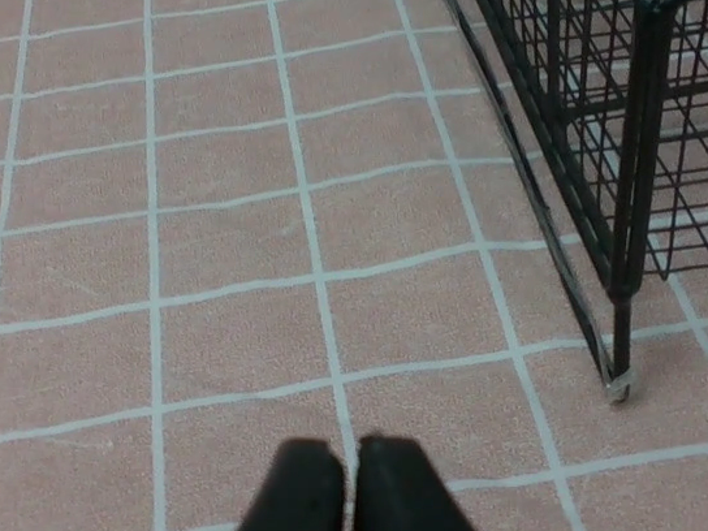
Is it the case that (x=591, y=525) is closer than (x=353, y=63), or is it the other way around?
(x=591, y=525)

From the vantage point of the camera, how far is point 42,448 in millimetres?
306

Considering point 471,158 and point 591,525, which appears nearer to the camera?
point 591,525

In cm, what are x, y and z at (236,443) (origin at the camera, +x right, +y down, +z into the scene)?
(-3.0, 4.6, 30.2)

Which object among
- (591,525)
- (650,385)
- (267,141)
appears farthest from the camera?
(267,141)

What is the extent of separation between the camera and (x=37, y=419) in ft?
1.03

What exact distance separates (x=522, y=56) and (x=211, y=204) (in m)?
0.11

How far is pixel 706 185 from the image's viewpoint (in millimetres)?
355

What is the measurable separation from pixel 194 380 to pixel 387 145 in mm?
112

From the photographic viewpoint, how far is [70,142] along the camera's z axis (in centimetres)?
40.3

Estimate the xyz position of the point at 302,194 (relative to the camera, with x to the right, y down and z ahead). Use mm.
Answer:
(-16, -23, 371)

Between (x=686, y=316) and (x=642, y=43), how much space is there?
121mm

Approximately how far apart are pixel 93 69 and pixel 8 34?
4.8 centimetres

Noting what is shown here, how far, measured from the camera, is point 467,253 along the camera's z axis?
34.5 cm

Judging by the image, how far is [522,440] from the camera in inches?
11.59

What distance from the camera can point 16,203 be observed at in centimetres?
38.1

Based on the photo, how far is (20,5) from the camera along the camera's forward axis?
47.1 centimetres

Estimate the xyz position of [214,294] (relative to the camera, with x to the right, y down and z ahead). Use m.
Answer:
(-0.041, 0.009, 0.342)

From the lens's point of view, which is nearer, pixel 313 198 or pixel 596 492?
pixel 596 492

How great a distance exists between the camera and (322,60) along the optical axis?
42.4cm

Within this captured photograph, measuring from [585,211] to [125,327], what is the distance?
0.13 m

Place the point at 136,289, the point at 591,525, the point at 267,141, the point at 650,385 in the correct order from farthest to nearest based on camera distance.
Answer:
the point at 267,141 > the point at 136,289 > the point at 650,385 > the point at 591,525

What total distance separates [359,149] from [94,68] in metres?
0.12
